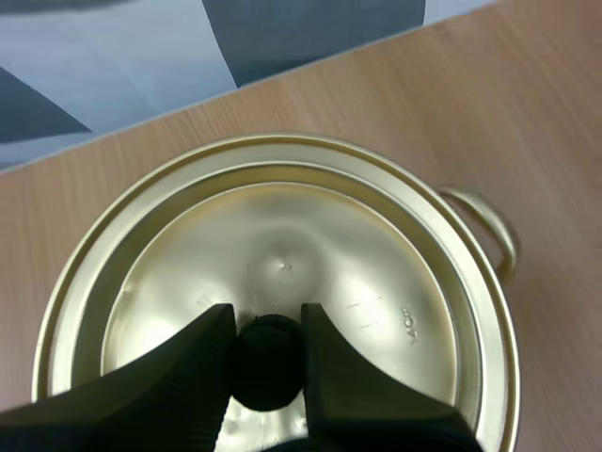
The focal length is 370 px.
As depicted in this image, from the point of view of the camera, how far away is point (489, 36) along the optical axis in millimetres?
282

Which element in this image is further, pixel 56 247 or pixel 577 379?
pixel 56 247

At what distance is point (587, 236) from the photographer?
0.24 m

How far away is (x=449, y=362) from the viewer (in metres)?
0.14

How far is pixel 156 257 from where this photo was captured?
0.15m

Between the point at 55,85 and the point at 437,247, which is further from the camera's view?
the point at 55,85

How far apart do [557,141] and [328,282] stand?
21.7 cm

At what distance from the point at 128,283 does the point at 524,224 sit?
237mm

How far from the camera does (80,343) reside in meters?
0.13

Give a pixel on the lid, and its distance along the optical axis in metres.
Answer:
(310,273), 0.146 metres

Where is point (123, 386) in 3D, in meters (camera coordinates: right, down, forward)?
(-0.035, 0.031, 0.069)

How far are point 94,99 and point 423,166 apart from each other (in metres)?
0.27

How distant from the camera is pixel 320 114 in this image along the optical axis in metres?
0.27

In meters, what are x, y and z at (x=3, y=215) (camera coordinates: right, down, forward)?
(-0.222, -0.007, 0.264)

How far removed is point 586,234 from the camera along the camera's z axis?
0.778 feet

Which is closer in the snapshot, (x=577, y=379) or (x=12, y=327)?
(x=577, y=379)

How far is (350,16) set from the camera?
266 millimetres

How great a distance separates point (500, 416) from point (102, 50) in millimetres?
300
